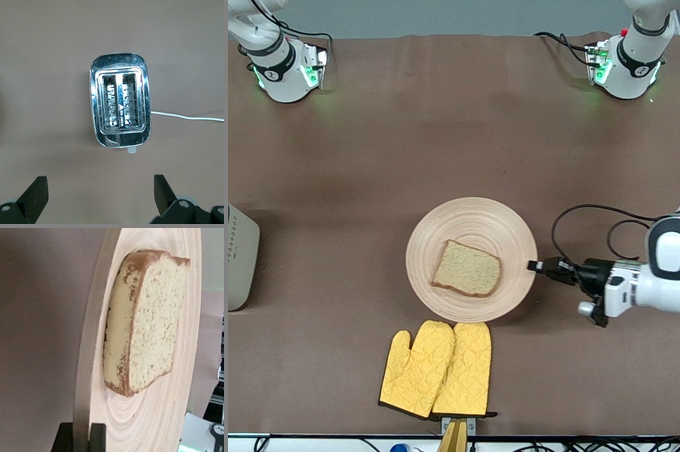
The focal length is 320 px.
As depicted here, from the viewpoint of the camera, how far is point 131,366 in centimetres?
19.0

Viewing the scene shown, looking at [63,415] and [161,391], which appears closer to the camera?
[161,391]

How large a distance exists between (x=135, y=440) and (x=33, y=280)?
188 millimetres

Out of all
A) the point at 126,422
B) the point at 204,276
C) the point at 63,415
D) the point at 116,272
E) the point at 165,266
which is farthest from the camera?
the point at 204,276

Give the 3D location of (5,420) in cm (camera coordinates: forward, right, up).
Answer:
(32.3, -10.8, -8.1)

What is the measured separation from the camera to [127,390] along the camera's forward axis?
0.192m

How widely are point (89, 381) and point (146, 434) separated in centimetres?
15.4

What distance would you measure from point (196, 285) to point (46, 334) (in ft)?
0.555

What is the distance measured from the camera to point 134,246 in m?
0.196

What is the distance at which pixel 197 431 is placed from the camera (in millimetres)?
999

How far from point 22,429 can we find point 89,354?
0.242 metres

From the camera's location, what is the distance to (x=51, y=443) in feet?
1.309

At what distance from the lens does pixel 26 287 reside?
1.066 ft

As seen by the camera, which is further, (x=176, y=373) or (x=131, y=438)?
(x=176, y=373)

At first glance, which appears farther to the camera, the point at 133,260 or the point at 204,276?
the point at 204,276

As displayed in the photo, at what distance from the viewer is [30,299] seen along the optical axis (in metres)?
0.332

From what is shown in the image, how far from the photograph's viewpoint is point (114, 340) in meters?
0.183

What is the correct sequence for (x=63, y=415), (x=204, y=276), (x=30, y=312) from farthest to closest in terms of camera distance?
(x=204, y=276) → (x=63, y=415) → (x=30, y=312)

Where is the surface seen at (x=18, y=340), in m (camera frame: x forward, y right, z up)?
(0.325, -0.095, 0.000)

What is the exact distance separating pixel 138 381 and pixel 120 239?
89 mm

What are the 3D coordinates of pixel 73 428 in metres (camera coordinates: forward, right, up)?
(0.144, -0.017, -0.039)

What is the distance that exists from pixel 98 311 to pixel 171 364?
0.425 ft

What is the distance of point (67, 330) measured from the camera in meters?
0.400
